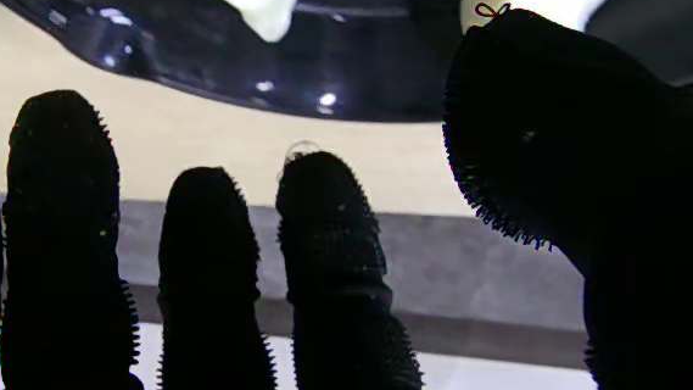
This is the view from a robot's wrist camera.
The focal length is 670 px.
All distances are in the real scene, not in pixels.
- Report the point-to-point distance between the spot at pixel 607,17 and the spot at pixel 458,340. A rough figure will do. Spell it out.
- ten inches
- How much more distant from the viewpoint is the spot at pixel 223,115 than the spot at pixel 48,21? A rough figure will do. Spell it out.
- six inches
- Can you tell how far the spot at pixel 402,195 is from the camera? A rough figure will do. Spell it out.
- sixteen inches
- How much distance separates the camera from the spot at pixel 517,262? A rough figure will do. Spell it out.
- seventeen inches
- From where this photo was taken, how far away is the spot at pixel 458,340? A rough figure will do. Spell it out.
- sixteen inches
